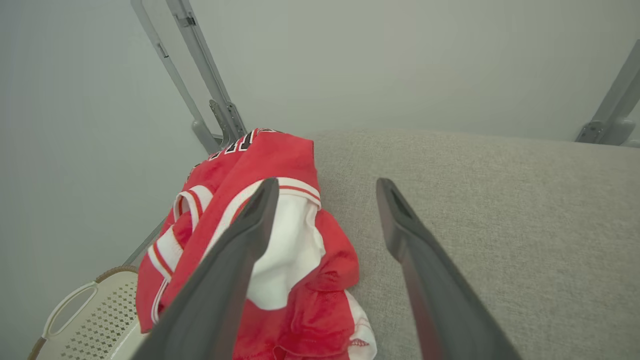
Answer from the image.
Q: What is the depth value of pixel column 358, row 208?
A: 10.1 in
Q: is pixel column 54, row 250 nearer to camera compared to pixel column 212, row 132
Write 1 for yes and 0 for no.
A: 1
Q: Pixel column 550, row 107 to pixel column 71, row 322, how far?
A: 42.4 in
